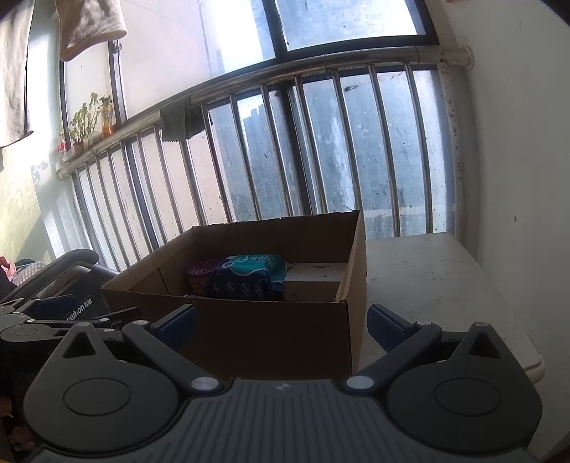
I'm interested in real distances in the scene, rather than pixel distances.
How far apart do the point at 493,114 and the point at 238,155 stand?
2.816ft

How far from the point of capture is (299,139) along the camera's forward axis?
0.838 m

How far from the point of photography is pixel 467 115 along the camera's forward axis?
2.053 feet

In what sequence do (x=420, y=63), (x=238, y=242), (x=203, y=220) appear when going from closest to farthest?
(x=238, y=242) < (x=420, y=63) < (x=203, y=220)

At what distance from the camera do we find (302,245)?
0.382 meters

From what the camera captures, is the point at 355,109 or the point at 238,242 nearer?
the point at 238,242

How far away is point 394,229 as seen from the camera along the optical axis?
0.860 metres

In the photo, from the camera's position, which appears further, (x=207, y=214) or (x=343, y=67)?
(x=207, y=214)

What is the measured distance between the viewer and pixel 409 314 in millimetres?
277

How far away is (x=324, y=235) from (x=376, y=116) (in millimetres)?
588

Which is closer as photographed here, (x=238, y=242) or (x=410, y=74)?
(x=238, y=242)

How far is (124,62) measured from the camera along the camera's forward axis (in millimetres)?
933

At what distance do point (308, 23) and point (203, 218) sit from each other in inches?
33.16

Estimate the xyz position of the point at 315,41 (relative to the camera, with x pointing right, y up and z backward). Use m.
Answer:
(0.108, 0.719, -0.716)

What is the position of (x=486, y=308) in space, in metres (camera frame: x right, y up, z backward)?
(0.238, -0.071, -0.241)

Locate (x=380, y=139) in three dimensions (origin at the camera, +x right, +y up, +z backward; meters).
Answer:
(0.304, 0.344, -0.752)

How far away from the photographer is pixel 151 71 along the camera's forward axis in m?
0.923

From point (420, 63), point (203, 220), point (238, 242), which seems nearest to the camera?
point (238, 242)

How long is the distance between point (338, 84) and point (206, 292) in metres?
0.699

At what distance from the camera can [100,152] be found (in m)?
1.030

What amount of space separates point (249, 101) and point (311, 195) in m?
0.399

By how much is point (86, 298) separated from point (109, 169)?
0.872 m

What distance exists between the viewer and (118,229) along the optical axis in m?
1.168
